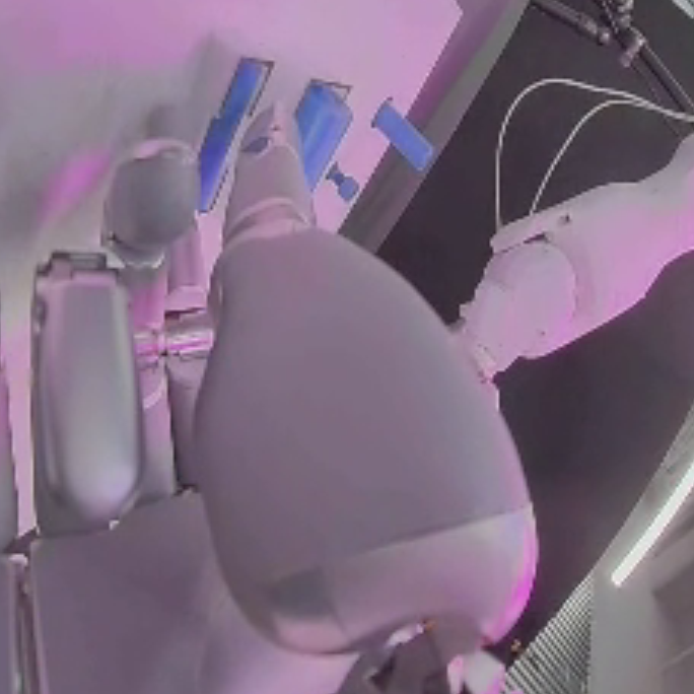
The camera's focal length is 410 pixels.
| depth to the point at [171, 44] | 93 millimetres |
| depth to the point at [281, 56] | 139 millimetres |
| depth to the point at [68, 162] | 89 millimetres |
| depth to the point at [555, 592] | 1141 millimetres |
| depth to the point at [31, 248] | 96 millimetres |
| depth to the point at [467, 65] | 444 millimetres |
